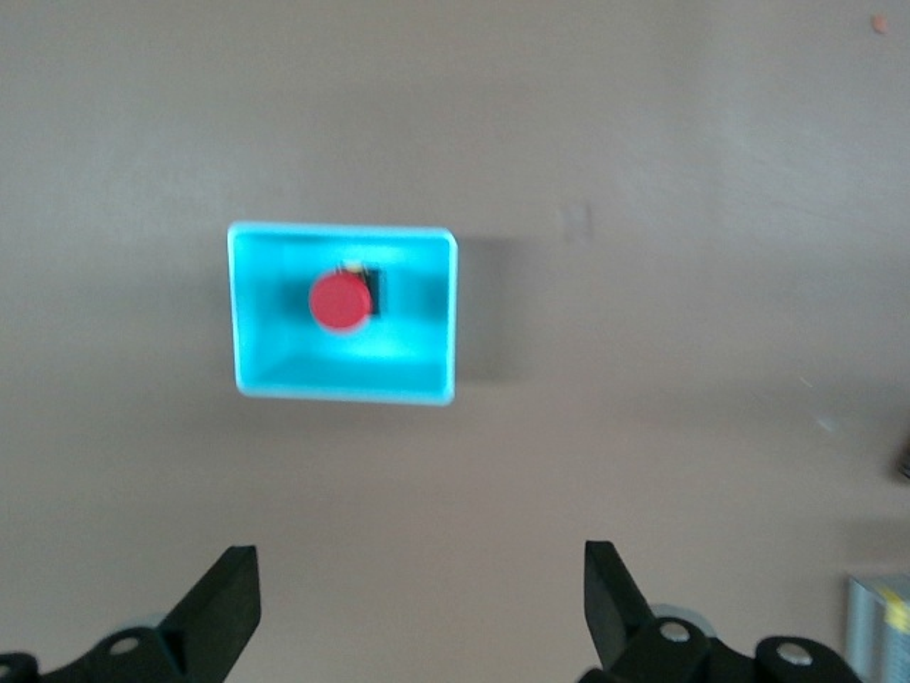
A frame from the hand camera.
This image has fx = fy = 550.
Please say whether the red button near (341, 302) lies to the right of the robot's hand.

no

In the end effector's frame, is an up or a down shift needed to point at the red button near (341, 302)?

up

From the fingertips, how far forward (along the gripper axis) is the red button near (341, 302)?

0.180 m

